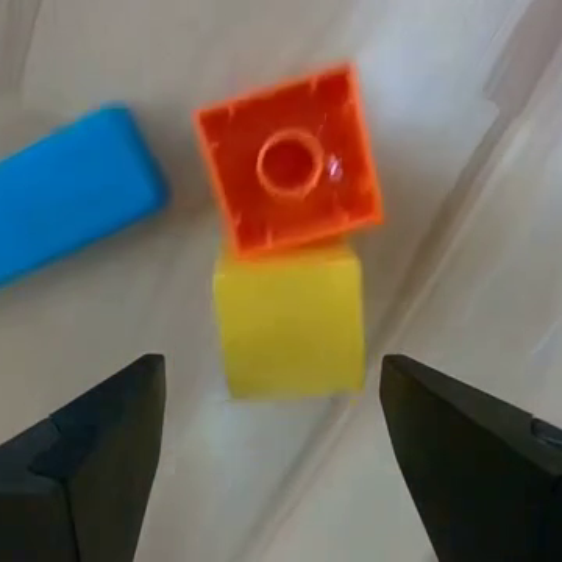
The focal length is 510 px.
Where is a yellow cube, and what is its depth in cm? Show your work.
Location: (291, 327)
Opposite edges: (219, 328), (362, 315)
Size in the image = √((362 − 219)² + (328 − 315)²) = 144 px
Physical size ≈ 2.9 cm
Distance from the camera = focal length × physical size ÷ size in the image = 510 × 2.9 ÷ 144 = 10.3 cm
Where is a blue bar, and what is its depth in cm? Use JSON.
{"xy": [7, 213], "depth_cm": 11.4}
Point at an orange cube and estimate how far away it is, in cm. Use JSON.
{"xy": [288, 158], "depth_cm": 10.2}
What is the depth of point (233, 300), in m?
0.103
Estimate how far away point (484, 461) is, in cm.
7.0
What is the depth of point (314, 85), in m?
0.095
